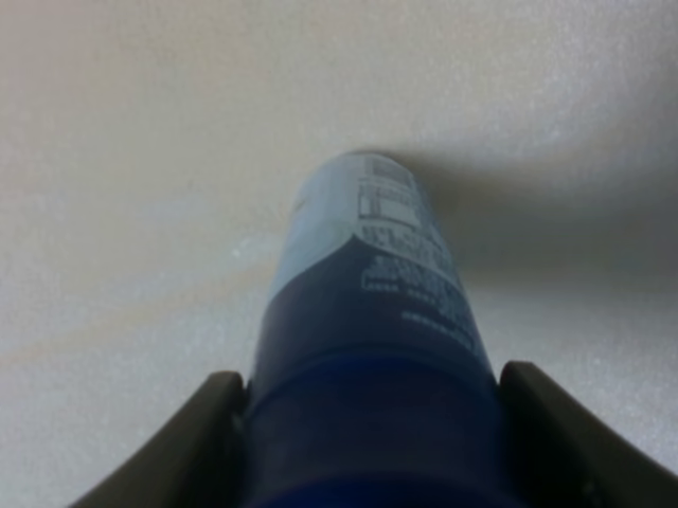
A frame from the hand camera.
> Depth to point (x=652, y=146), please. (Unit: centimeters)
Somewhere near 23.6 cm.
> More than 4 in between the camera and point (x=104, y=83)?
Yes
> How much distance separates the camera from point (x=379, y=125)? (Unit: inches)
I'd say 9.3 in.
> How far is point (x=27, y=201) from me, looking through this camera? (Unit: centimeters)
The depth is 24.9 cm.
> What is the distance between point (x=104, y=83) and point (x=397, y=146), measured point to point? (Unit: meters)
Close to 0.108 m.
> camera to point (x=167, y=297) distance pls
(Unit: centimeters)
The camera is 26.1 cm from point (x=167, y=297).
